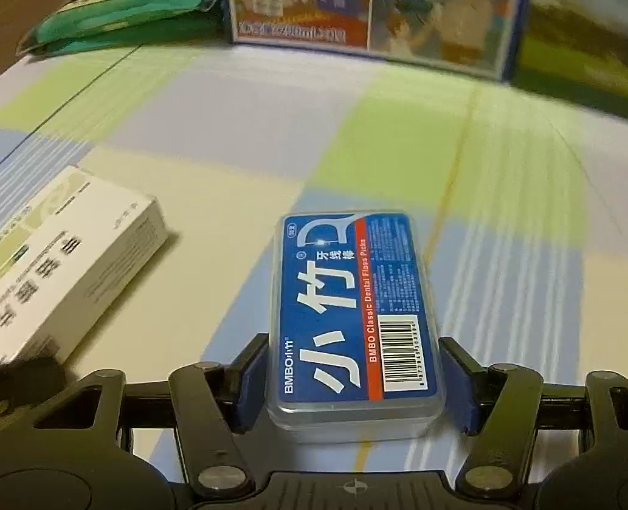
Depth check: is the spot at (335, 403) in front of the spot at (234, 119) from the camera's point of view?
Yes.
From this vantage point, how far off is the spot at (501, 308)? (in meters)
0.180
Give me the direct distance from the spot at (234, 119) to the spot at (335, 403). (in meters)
0.206
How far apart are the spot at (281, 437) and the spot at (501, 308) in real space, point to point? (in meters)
0.104
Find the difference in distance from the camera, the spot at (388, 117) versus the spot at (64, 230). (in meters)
0.085
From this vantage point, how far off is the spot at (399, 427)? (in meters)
0.121
